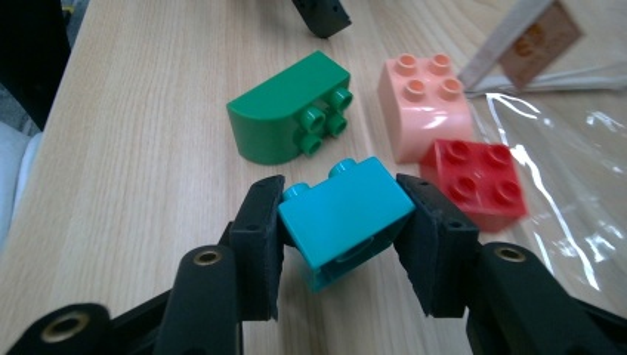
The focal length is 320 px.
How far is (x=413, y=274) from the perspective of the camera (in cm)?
8.3

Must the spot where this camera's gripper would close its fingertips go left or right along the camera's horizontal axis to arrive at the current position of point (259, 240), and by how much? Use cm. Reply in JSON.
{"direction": "left", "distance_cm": 2.0}

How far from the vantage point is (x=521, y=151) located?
0.151 meters

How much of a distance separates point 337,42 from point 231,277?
16.3 centimetres

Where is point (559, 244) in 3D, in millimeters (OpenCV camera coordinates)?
(100, 27, 129)

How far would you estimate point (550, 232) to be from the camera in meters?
0.132

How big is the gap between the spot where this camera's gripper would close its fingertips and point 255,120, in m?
0.041

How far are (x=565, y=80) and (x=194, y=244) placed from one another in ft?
0.666

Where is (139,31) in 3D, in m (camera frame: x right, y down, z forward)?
(-0.100, -0.084, 0.185)

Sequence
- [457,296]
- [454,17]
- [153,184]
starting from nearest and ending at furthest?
[457,296]
[153,184]
[454,17]

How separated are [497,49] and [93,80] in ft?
0.639

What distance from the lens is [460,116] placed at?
137 mm

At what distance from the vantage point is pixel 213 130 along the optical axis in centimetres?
15.2

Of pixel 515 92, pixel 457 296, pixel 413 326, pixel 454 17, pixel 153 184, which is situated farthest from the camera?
pixel 454 17

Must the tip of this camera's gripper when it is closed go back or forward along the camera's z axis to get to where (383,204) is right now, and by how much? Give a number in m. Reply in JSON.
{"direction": "back", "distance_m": 0.031}

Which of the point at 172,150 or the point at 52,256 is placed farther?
the point at 172,150

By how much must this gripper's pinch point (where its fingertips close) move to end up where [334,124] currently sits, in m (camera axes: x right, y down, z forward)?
(0.001, -0.030, 0.028)

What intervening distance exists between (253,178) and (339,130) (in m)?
0.044

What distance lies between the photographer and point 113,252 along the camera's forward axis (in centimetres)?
12.2

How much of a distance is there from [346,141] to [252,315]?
0.320 ft

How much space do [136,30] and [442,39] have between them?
18.0cm

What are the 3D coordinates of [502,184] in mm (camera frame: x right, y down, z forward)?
(70, 2, 118)

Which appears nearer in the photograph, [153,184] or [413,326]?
[413,326]

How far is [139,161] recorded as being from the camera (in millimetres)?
142

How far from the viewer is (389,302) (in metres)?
0.116

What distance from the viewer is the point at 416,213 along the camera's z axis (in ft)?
0.267

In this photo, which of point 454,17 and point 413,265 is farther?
point 454,17
